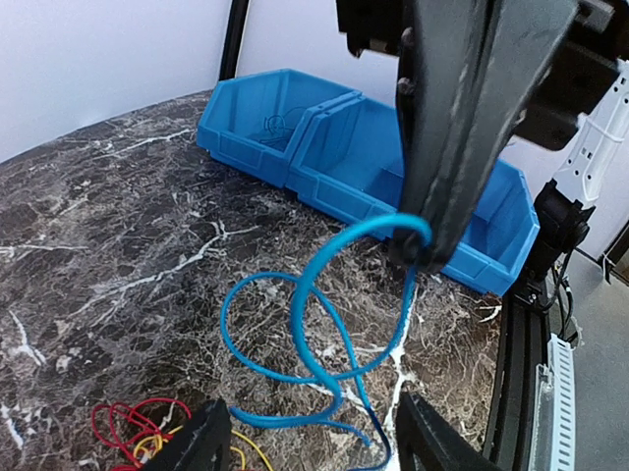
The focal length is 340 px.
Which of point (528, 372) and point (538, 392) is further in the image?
point (528, 372)

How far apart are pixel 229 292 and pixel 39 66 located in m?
0.48

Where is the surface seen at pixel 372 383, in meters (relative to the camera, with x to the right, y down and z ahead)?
(0.057, 0.125, 0.266)

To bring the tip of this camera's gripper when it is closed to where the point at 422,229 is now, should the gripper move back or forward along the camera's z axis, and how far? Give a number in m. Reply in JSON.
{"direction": "back", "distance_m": 0.030}

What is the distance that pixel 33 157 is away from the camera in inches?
15.18

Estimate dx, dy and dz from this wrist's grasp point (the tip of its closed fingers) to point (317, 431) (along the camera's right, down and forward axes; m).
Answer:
(0.006, 0.091, 0.132)

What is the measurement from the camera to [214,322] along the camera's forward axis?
278 mm

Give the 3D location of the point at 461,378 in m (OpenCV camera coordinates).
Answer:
(0.150, 0.137, 0.285)

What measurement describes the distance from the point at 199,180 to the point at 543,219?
1.554 ft

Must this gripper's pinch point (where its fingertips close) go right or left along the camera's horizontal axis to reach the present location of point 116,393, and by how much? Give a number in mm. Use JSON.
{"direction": "left", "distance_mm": 144}

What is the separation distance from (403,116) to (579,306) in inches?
21.26

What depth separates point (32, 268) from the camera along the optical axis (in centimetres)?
25.8

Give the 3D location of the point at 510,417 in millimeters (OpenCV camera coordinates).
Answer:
(199, 177, 255)

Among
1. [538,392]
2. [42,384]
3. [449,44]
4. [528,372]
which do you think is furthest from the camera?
[528,372]

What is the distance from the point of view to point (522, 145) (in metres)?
0.56

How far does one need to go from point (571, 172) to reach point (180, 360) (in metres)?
0.49

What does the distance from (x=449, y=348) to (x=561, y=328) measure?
0.22 metres

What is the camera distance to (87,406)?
18.9 centimetres

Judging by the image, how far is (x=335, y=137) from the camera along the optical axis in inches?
18.89

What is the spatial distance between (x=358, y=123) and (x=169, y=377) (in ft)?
1.59

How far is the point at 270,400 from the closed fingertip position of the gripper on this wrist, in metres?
0.16

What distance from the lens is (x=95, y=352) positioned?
8.77 inches

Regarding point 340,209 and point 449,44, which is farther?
point 340,209

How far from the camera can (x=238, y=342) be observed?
0.880ft

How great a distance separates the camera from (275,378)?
0.823 ft

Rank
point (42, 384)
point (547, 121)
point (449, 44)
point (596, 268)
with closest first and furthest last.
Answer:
point (449, 44), point (547, 121), point (42, 384), point (596, 268)

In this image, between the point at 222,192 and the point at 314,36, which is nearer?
the point at 222,192
